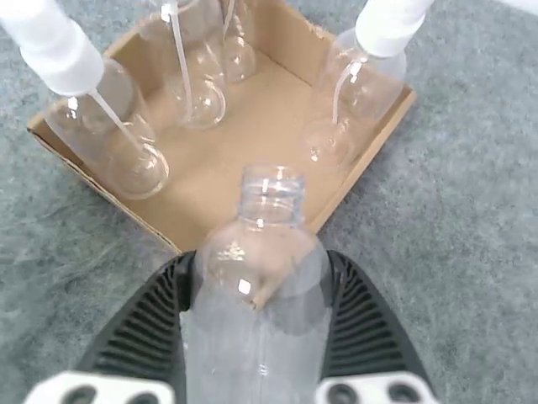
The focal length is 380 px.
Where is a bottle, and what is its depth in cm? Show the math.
Location: (256, 320)
Edges: (193, 284), (330, 284)
Span in pixels = 330 − 193 = 137 px
Real span ≈ 4.4 cm
Depth = focal length × real span / span in pixels = 380 × 4.4 / 137 = 12.2 cm
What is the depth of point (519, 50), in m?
0.315
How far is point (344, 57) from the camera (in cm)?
18.3
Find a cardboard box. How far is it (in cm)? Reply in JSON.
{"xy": [261, 126], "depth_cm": 26.7}
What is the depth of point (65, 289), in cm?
22.5
